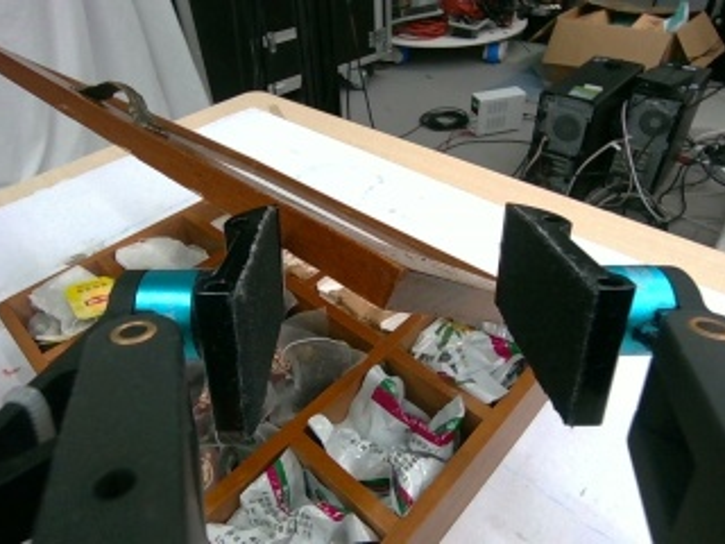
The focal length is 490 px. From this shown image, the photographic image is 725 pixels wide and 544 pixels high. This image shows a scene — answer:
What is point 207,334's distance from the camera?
7.4cm

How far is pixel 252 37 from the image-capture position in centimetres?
115.8

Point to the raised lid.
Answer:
(202, 168)

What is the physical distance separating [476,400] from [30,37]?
5.501ft

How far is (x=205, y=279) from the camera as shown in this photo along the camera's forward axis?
79 mm

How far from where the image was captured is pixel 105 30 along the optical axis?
1.469 m

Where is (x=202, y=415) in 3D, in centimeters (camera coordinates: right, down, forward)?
(-7.4, 6.6, 22.5)

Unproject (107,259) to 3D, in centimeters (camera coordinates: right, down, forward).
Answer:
(-16.3, -0.8, 31.0)

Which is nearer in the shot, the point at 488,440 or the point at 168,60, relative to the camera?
the point at 488,440

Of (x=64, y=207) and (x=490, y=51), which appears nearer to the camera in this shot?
(x=64, y=207)

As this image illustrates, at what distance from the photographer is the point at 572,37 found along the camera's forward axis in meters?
2.203

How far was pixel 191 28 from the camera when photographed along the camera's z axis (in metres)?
1.620

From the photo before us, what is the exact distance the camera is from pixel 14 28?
1335 mm

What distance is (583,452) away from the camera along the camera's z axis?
0.255 m

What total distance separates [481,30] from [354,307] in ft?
8.995

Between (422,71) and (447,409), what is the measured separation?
103.98 inches

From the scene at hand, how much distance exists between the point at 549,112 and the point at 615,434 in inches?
54.49

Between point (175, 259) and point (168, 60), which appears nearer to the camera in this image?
point (175, 259)
